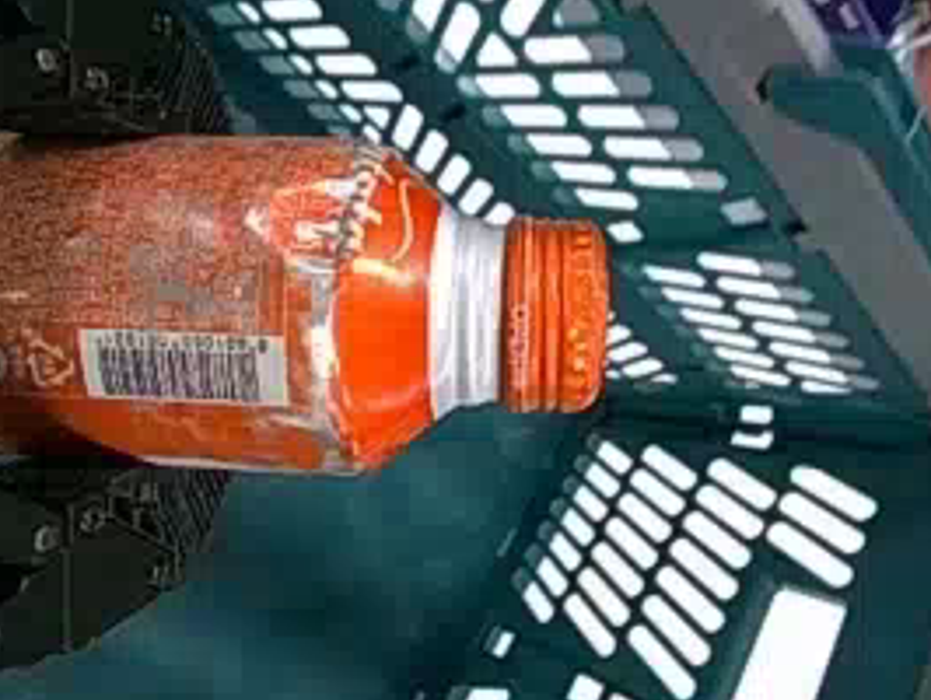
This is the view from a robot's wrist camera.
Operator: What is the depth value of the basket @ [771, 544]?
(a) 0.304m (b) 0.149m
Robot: a
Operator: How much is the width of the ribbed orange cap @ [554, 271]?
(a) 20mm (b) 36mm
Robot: a
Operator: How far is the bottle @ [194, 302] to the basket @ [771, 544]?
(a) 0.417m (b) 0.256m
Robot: b
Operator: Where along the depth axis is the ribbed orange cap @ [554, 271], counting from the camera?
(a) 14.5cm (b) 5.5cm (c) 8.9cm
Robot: a
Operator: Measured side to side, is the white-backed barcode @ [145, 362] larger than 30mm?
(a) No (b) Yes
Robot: a
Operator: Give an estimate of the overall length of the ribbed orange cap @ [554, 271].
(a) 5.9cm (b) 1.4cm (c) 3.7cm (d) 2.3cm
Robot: c
